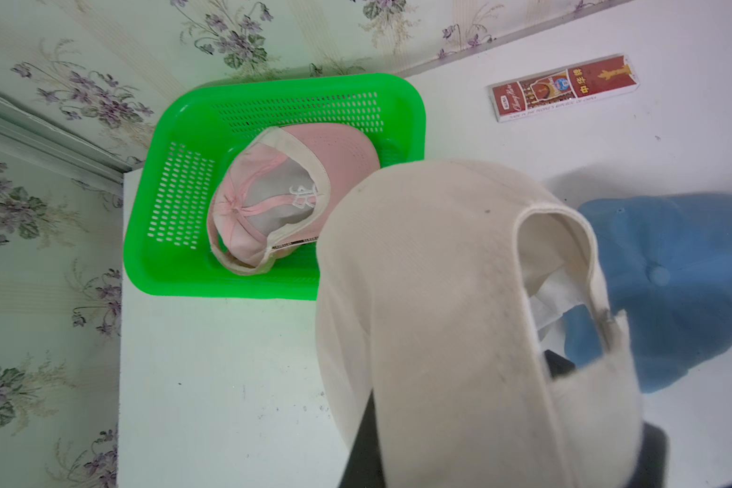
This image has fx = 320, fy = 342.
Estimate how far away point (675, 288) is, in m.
0.271
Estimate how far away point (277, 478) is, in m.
0.386
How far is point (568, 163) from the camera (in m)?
0.433
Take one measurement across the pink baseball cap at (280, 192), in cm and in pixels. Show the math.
Real size ~ 24.2 cm
Edges: (220, 262), (341, 124)
Size in pixels = sqrt((341 - 220)**2 + (262 - 124)**2) = 184 px
